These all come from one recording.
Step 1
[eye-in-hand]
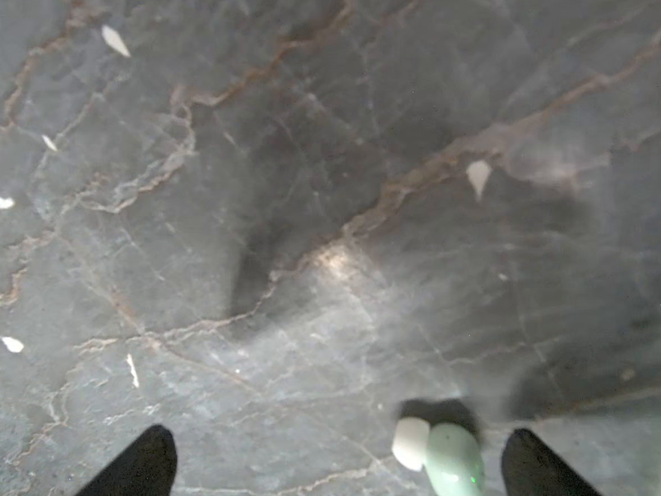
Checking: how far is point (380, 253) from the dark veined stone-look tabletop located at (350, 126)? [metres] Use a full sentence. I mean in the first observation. Going straight from point (380, 253) to the dark veined stone-look tabletop located at (350, 126) covers 0.029 m.
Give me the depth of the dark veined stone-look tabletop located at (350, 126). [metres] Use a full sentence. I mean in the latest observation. The estimated depth of the dark veined stone-look tabletop located at (350, 126) from the camera is 0.076 m.
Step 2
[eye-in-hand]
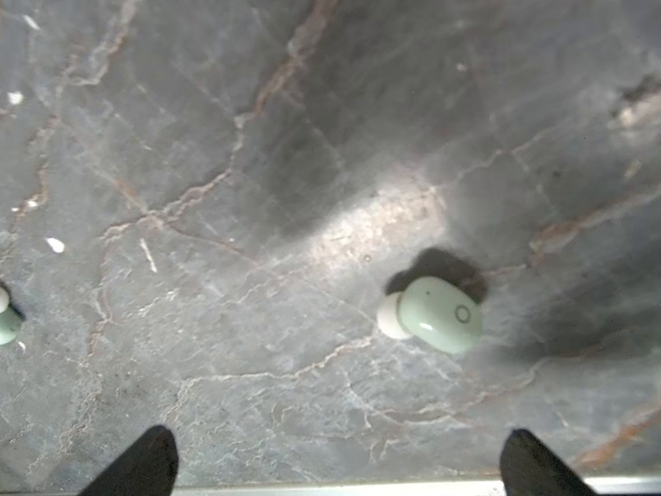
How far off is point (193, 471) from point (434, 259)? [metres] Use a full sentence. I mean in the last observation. The straight-line distance between point (434, 259) and point (193, 471) is 0.209 m.
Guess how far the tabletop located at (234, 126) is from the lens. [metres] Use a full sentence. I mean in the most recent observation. From where the picture was taken, the tabletop located at (234, 126) is about 0.098 m away.
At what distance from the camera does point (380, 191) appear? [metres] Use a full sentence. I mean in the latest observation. Point (380, 191) appears at a camera distance of 0.095 m.
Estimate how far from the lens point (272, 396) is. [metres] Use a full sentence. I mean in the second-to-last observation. The distance between the camera and point (272, 396) comes out to 0.120 m.
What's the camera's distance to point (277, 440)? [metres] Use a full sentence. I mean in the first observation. The camera sees point (277, 440) at a depth of 0.130 m.
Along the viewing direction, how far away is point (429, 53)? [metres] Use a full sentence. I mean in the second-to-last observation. The distance between the lens and point (429, 53) is 0.067 m.
